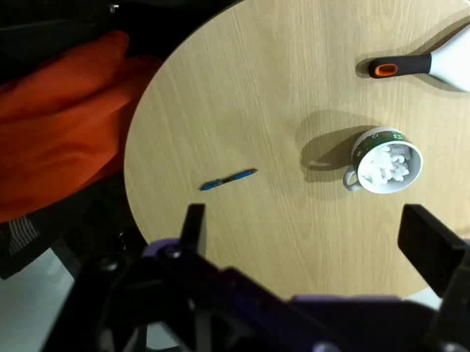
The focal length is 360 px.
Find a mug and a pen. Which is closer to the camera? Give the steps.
Mug: at (367, 145), depth ≈ 68.9 cm
Pen: at (228, 180), depth ≈ 81.1 cm
Compare the depths: 68.9 < 81.1
Answer: mug
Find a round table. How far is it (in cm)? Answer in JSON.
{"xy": [260, 92], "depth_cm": 69.0}
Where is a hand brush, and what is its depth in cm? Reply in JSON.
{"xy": [461, 57], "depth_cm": 61.5}
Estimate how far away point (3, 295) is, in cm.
150.1
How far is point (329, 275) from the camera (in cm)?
101.0
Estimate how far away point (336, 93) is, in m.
0.689
